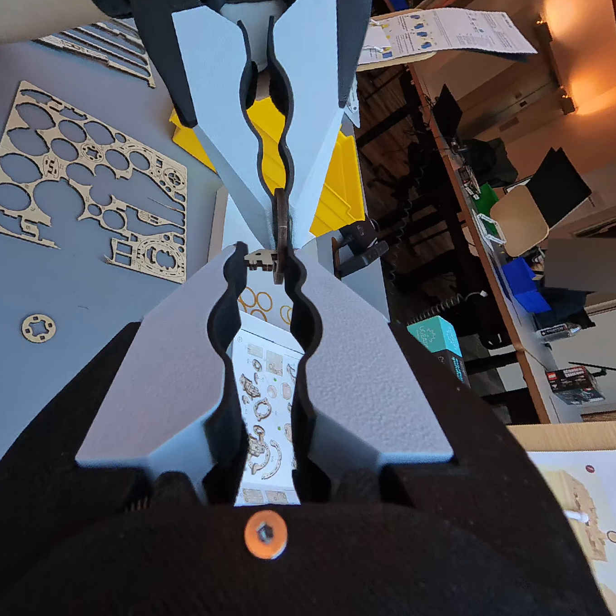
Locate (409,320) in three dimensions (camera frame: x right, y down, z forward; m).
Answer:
(0.712, 0.066, 2.769)

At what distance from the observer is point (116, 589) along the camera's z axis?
0.046 meters

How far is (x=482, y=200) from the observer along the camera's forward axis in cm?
223.1

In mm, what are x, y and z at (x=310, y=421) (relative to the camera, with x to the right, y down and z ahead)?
(0, 21, 73)

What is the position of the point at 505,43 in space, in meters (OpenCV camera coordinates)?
(0.490, -0.674, 0.928)

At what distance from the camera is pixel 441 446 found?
7.0cm

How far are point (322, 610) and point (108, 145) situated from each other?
428 mm

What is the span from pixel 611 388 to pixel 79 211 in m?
4.744

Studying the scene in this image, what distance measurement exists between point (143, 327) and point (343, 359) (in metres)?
0.050

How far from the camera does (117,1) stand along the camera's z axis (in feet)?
0.667

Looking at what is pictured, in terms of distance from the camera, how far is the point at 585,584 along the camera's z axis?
0.184 ft

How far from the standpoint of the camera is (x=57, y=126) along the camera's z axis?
12.33 inches

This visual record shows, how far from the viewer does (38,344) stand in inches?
10.02

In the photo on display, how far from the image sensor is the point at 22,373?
24.2 cm

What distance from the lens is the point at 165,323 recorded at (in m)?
0.091
